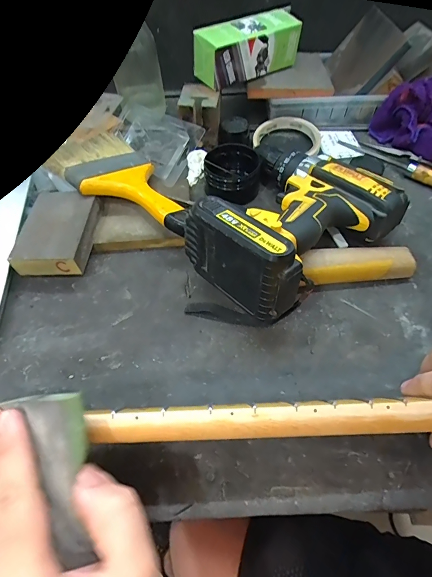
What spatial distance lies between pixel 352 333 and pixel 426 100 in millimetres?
355

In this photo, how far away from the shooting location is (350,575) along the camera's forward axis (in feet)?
1.210

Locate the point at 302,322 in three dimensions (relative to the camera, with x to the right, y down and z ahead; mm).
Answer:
(84, 33, 338)

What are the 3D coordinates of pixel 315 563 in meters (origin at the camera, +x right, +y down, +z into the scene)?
(0.108, 0.296, 0.377)

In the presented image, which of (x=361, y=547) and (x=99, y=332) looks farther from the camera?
(x=361, y=547)

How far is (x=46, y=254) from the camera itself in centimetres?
33.9

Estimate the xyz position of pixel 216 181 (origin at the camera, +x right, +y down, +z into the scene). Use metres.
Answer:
(0.000, -0.128, 0.414)

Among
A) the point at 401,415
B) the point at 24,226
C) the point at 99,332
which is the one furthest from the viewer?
the point at 24,226

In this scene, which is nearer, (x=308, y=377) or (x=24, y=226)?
(x=308, y=377)

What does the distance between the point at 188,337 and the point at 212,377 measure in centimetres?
4.5

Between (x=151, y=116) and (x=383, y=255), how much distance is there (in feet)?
1.161

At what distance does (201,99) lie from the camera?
444 mm

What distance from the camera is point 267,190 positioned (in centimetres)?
44.8

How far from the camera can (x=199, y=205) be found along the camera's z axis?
293 mm

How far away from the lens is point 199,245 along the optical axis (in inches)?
12.32

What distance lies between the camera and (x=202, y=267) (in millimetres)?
326

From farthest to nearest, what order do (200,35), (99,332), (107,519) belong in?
(200,35) > (99,332) > (107,519)

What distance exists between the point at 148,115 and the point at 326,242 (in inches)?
11.81

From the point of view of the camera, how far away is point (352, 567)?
37.3 cm

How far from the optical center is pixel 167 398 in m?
0.299

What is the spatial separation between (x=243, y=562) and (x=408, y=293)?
1.094ft

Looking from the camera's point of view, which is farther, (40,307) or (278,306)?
(40,307)

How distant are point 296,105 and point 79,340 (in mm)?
424
